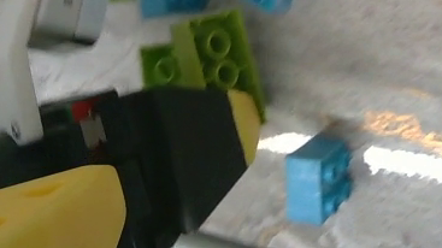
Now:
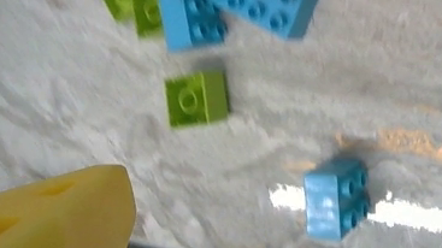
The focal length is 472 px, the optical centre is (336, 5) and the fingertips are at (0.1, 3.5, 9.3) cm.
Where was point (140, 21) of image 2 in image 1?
out of view
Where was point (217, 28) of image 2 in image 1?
out of view
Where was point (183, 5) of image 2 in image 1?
out of view
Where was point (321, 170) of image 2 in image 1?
[304, 153]
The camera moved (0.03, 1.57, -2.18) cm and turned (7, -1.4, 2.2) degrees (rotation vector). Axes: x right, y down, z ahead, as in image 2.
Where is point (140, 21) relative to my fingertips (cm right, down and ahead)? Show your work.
In image 1: out of view, so can't triangulate
Estimated depth ~ 30.6 cm
Right of the camera = (x - centre x) * depth / focal length = (140 - 336) * 30.6 / 472 = -12.7 cm
Down from the camera = (y - centre y) * depth / focal length = (21 - 5) * 30.6 / 472 = 1.0 cm
Offset = (right, down, depth) - fingertips = (-12.7, 1.0, 30.6) - (0.1, 3.5, 9.3) = (-12.8, -2.5, 21.3) cm
Would the fingertips close on that exact spot? no
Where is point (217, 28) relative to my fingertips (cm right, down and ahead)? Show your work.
In image 1: out of view, so can't triangulate
Estimated depth ~ 29.5 cm
Right of the camera = (x - centre x) * depth / focal length = (217 - 336) * 29.5 / 472 = -7.4 cm
Down from the camera = (y - centre y) * depth / focal length = (28 - 5) * 29.5 / 472 = 1.4 cm
Offset = (right, down, depth) - fingertips = (-7.4, 1.4, 29.5) - (0.1, 3.5, 9.3) = (-7.5, -2.1, 20.2) cm
Would the fingertips close on that exact spot? no
